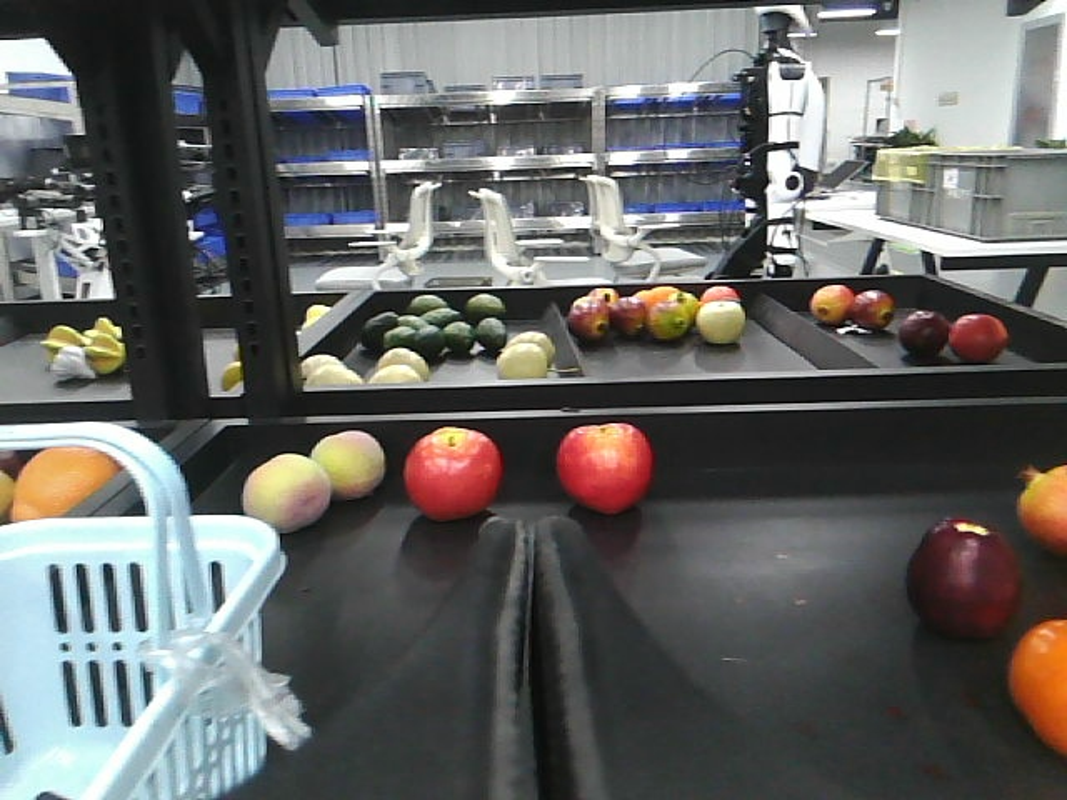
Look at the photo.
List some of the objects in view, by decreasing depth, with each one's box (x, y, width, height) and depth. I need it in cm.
gray plastic crate: [919, 148, 148, 94], 213.0 cm
red apple: [700, 285, 42, 20], 161.0 cm
red apple: [809, 283, 46, 42], 155.5 cm
dark red apple: [609, 295, 38, 42], 152.2 cm
red apple: [847, 290, 48, 40], 149.1 cm
dark red apple: [567, 297, 43, 46], 148.3 cm
dark red apple: [897, 310, 53, 48], 131.1 cm
red apple: [949, 313, 60, 50], 125.6 cm
red apple: [557, 422, 97, 93], 80.4 cm
orange fruit: [10, 447, 110, 75], 79.7 cm
red apple: [403, 427, 100, 95], 79.6 cm
dark red apple: [907, 518, 115, 120], 58.5 cm
light blue plastic basket: [0, 423, 283, 377], 51.8 cm
orange fruit: [1009, 620, 58, 135], 50.0 cm

